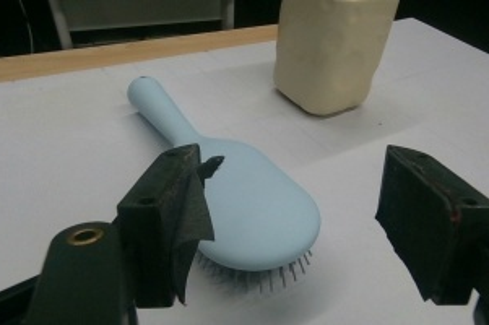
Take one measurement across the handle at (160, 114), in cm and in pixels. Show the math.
True span ≈ 2.4 cm
Edge pixels: (151, 123), (174, 103)
Apparent span = sqrt((174 - 151)^2 + (123 - 103)^2) = 30 px
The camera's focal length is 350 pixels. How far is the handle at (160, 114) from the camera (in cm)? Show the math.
Distance = focal length * true span / apparent span = 350 * 2.4 / 30 = 28.0 cm
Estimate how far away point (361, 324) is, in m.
0.195
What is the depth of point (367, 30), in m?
0.294
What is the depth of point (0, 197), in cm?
22.7
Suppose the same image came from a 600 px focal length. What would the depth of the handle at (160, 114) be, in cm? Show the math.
Distance = focal length * true span / apparent span = 600 * 2.4 / 30 = 48.0 cm
